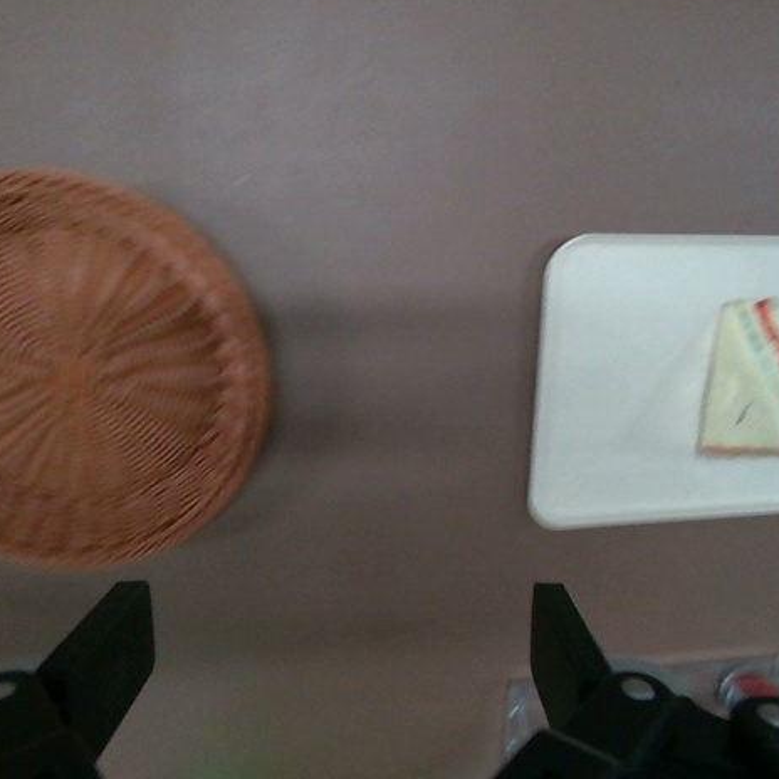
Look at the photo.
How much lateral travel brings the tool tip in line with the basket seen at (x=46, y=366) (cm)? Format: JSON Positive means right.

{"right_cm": -25.3}

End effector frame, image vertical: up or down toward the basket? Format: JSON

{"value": "up"}

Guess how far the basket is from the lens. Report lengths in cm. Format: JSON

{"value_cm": 49.5}

